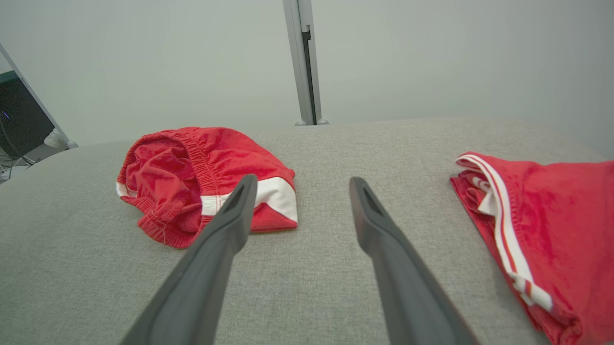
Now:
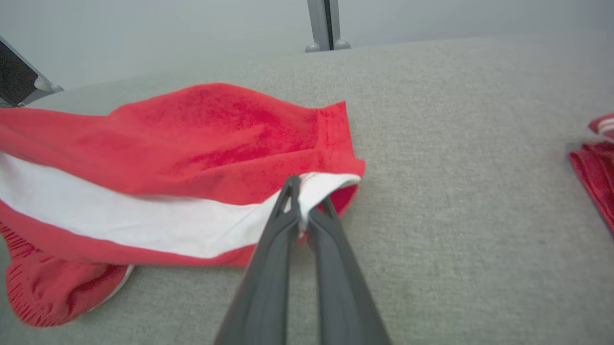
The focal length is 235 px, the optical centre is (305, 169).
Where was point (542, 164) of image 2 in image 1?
[434, 185]
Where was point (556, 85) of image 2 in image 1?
[450, 145]
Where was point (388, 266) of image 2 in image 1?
[342, 235]
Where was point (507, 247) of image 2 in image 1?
[409, 224]
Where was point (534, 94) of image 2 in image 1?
[436, 150]
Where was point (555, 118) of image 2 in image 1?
[446, 162]
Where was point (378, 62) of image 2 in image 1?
[343, 132]
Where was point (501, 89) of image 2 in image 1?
[416, 147]
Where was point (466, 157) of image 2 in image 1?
[390, 182]
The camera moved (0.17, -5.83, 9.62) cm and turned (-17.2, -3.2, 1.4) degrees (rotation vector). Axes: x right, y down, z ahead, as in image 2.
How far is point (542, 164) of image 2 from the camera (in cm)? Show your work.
Same point in image 1: (434, 185)
Lens distortion: too large to triangulate
Estimated depth: about 14.6 cm
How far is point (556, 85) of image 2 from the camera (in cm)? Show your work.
Same point in image 1: (450, 145)
Lens distortion: too large to triangulate
Estimated depth: about 18.8 cm
